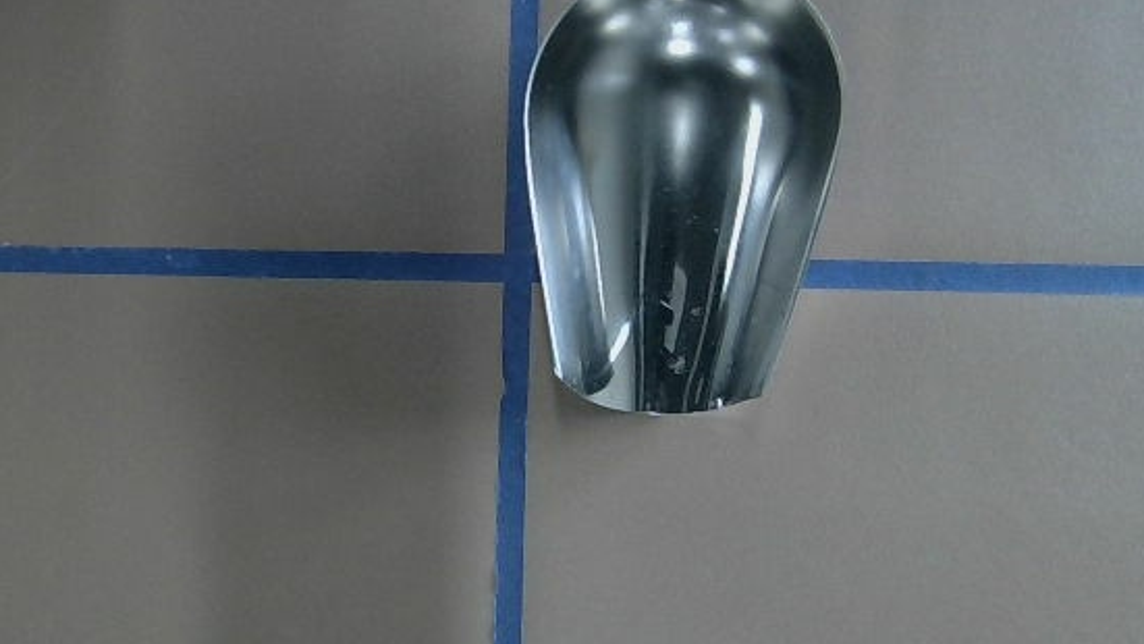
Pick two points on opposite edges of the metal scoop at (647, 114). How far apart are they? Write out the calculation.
True size ≈ 10.2 cm
Edges: (524, 114), (839, 114)
Size in the image = 839 - 524 = 315 px
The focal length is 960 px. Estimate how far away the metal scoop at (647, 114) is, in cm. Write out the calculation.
Distance = focal length × true size / size in the image = 960 × 10.2 / 315 = 31.1 cm
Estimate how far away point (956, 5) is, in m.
0.335
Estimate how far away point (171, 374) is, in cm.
35.3
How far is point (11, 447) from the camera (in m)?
0.357
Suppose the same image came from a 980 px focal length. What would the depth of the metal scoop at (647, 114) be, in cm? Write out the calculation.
Distance = focal length × true size / size in the image = 980 × 10.2 / 315 = 31.7 cm
